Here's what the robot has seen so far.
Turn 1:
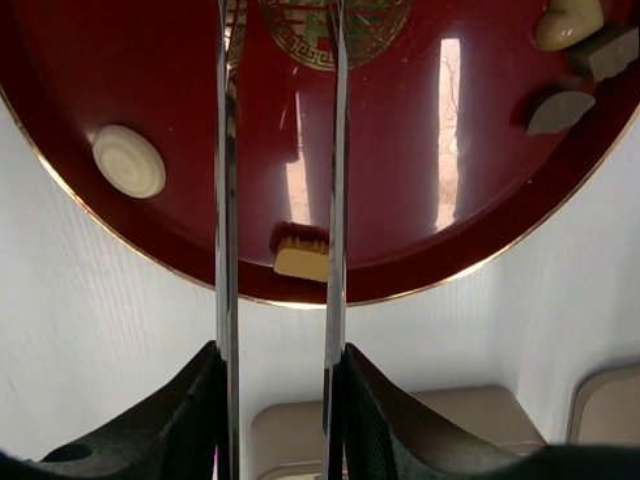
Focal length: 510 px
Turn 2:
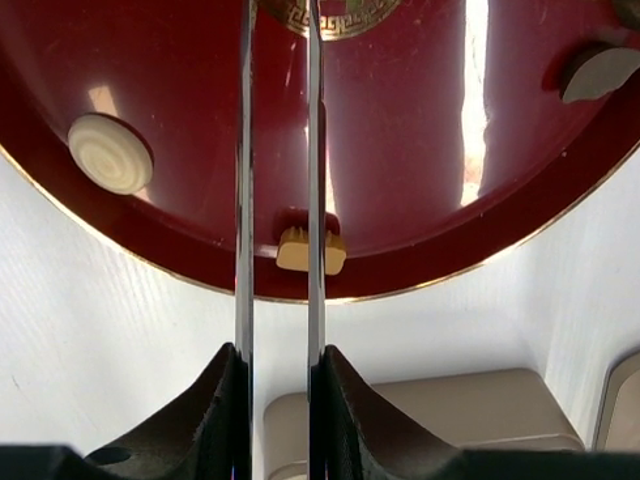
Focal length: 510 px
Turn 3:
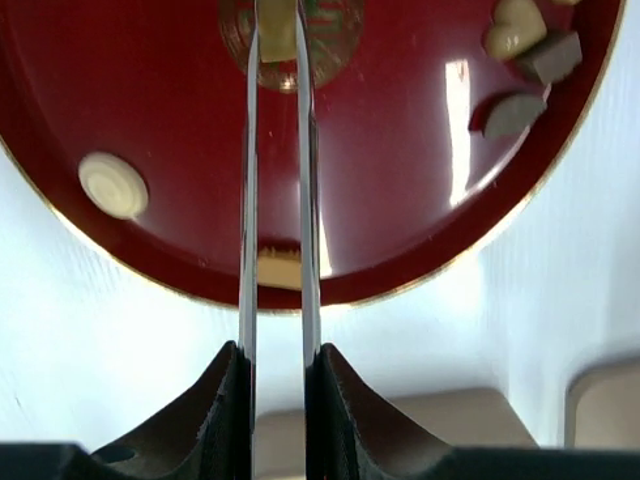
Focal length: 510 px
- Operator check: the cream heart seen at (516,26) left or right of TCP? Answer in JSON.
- {"answer": "right"}
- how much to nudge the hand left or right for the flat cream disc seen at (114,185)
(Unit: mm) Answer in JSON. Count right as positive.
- {"right_mm": -86}
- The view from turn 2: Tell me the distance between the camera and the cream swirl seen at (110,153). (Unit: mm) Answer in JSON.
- {"answer_mm": 217}
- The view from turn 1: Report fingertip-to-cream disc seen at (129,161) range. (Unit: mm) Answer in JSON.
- {"answer_mm": 141}
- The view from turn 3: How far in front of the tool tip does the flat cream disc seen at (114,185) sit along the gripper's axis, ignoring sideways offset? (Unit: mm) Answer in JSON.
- {"answer_mm": 129}
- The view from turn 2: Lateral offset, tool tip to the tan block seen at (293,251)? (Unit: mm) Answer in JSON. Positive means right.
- {"right_mm": 5}
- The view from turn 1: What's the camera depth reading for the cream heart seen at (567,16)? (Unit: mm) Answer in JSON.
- {"answer_mm": 228}
